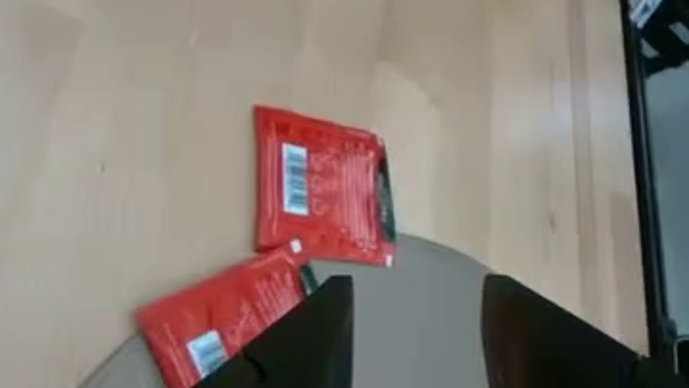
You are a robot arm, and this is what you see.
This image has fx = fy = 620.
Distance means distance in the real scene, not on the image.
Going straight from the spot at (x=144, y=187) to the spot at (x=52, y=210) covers 3.3 centimetres.
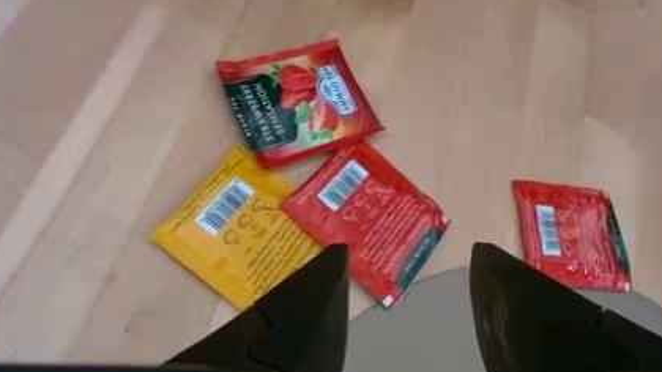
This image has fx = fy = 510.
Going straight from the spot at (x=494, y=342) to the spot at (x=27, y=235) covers 20.3 centimetres.
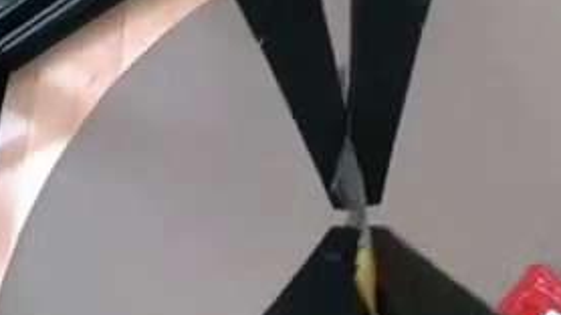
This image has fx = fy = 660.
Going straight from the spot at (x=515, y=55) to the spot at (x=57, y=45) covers 38.9 centimetres.
